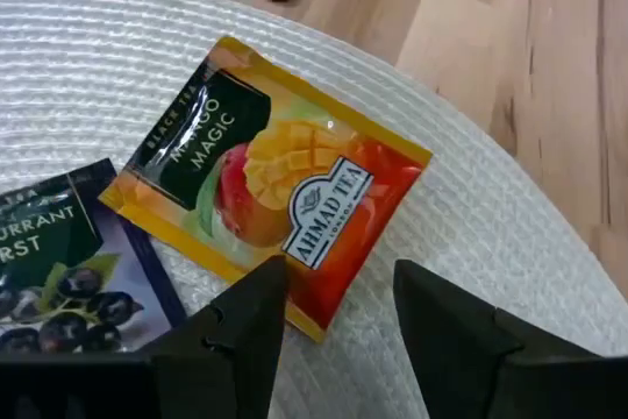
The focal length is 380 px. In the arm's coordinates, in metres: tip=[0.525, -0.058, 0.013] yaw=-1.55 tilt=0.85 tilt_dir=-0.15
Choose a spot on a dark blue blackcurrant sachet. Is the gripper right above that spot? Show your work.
Dark blue blackcurrant sachet: at (36, 274)
Where the gripper would land: (347, 278)
Error right in the picture ≈ -0.079 m
Error up in the picture ≈ -0.004 m
Picture right, in the arm's axes = (cos(yaw), sin(yaw)) = (cos(-1.55), sin(-1.55)) = (0.021, -1.000)
Picture up, in the arm's axes = (-sin(yaw), cos(yaw)) = (1.000, 0.021)
Move = error right · picture right + error up · picture up = -0.079 · (0.021, -1.000) + (-0.004) · (1.000, 0.021) = (-0.006, 0.079) m
Target = tip + move = (0.525, -0.058) + (-0.006, 0.079) = (0.519, 0.021) m
Length of the move = √((-0.006)² + 0.079²) = 0.079 m
Lined up (within 0.02 m)? 0.079 ≥ 0.02, so no
